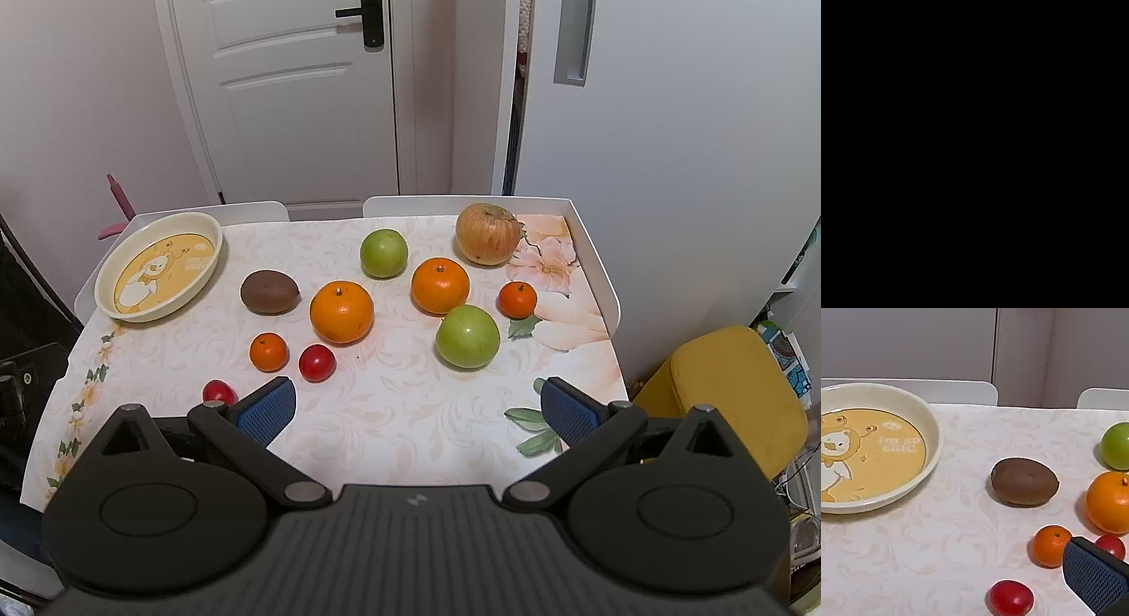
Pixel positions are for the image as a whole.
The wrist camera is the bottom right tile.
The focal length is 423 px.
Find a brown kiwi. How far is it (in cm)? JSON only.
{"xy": [1024, 482], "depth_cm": 38.4}
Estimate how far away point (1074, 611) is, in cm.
31.1
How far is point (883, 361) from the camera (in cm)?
146.4
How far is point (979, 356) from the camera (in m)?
1.430
